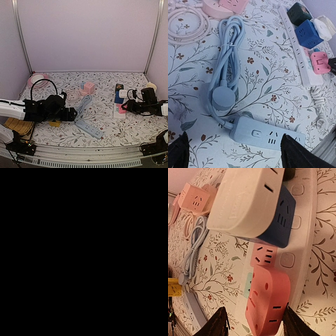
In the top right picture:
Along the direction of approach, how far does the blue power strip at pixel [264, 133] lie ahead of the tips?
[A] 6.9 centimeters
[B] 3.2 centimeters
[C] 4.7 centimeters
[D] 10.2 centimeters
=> A
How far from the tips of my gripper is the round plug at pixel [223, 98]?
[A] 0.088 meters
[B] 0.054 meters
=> A
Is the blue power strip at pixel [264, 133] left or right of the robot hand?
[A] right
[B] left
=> A
